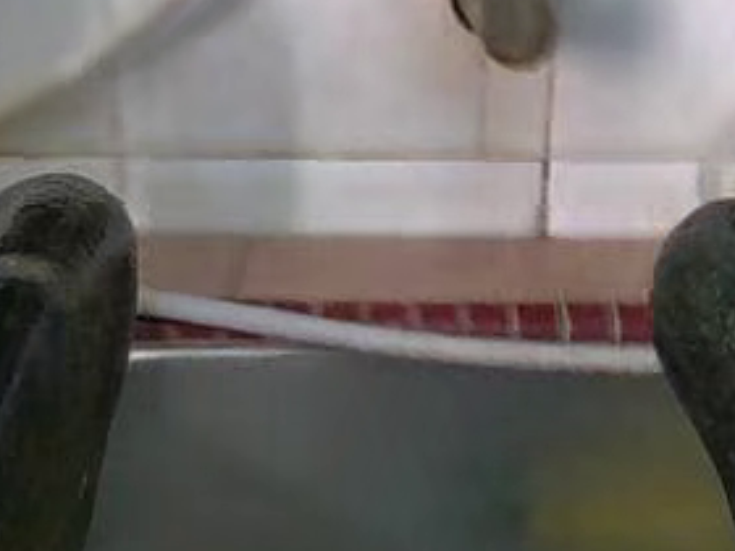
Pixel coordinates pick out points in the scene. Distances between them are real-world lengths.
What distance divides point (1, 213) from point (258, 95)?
1.244 feet

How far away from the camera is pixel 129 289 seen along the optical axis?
10.2cm

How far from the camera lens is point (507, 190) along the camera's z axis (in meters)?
0.48

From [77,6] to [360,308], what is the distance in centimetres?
17.9

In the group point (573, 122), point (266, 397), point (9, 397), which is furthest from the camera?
point (573, 122)

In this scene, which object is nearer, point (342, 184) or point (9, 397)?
point (9, 397)

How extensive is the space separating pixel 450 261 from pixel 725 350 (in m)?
0.38

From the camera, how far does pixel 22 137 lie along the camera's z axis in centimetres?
46.9

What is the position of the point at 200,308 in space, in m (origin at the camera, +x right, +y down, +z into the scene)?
(-0.067, 0.012, 0.418)

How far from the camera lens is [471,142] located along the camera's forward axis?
1.549 ft

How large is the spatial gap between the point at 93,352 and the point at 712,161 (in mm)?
424

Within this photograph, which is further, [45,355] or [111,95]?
[111,95]

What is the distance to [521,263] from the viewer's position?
46.6 cm

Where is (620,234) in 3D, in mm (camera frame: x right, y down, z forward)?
(115, -20, 488)

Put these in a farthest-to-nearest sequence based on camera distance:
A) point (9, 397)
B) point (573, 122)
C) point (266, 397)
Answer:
point (573, 122) → point (266, 397) → point (9, 397)

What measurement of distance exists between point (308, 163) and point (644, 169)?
151 mm

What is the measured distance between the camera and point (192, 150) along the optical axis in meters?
0.47

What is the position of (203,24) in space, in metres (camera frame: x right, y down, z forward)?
(-0.072, -0.110, 0.447)

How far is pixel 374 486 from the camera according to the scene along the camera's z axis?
444 mm

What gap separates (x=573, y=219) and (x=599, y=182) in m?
0.02

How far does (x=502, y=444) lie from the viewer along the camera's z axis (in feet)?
1.42

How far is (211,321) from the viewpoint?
1.372 ft
